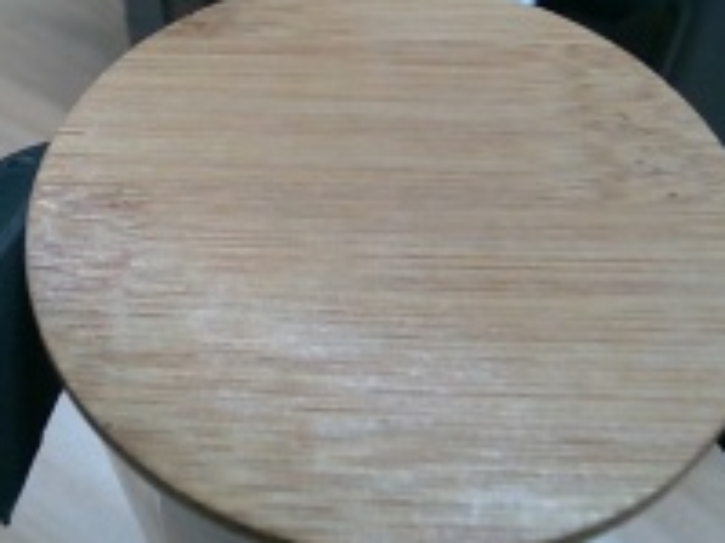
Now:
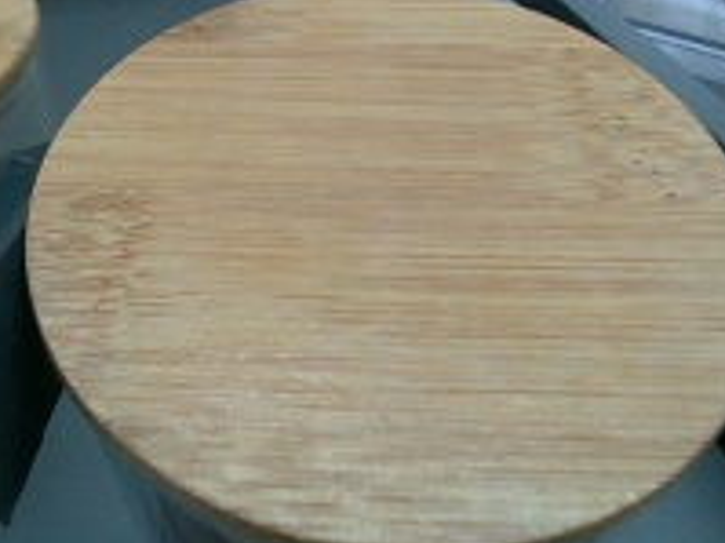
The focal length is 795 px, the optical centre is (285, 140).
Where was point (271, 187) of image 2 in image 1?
moved
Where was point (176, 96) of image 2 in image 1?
moved
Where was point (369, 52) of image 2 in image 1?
moved
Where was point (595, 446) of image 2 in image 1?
on the gripper
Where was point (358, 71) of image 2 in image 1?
moved
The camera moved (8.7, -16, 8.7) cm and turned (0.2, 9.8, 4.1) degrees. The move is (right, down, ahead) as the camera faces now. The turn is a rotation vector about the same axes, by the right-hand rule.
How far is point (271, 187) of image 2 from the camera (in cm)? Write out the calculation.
Match in image 1: it moved, so can't triangulate
Depth by eye ≈ 7.4 cm
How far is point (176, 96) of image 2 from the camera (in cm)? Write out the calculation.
Match in image 1: it moved, so can't triangulate
Depth by eye ≈ 8.2 cm
